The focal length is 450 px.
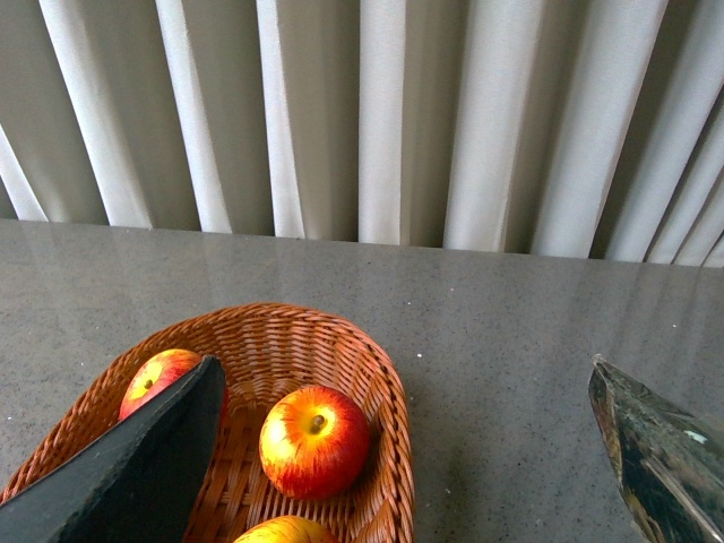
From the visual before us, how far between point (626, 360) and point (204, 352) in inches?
16.64

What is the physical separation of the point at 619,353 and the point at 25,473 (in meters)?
0.525

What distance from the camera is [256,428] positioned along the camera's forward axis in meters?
0.365

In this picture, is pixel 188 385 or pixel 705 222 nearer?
pixel 188 385

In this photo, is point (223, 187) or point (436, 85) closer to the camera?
point (436, 85)

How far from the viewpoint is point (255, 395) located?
1.304 feet

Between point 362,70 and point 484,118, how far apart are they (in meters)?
0.162

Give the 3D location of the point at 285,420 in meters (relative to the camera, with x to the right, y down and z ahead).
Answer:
(-0.048, 0.092, 0.289)

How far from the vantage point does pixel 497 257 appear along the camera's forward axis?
2.132 feet

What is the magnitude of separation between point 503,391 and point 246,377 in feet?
0.795

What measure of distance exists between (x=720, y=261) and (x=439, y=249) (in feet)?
1.283

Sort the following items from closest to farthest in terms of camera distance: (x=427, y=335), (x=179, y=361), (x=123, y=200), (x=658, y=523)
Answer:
(x=658, y=523)
(x=179, y=361)
(x=427, y=335)
(x=123, y=200)

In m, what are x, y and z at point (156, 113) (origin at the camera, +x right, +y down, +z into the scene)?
(-0.290, -0.231, 0.635)

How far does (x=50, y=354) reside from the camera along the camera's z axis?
46.9cm

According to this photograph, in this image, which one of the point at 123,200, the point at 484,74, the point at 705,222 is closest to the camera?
the point at 484,74

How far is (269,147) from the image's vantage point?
600 millimetres

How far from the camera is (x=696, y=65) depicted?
509 millimetres

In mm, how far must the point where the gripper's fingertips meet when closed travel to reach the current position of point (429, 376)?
354

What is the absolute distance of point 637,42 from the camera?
1.611 feet

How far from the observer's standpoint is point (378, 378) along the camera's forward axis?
34.1 cm

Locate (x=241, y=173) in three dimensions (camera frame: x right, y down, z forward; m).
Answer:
(-0.174, -0.150, 0.656)

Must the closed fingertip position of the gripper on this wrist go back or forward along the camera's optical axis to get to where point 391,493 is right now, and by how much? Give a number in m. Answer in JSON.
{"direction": "forward", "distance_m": 0.156}

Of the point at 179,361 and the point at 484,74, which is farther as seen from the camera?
the point at 484,74

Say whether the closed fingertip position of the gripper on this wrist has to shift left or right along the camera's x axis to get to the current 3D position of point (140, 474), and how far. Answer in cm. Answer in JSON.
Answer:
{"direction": "left", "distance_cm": 4.3}

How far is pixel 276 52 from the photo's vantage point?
513 mm

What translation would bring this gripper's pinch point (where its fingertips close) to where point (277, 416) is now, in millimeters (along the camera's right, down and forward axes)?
(-63, 70, 191)

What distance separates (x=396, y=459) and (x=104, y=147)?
23.42 inches
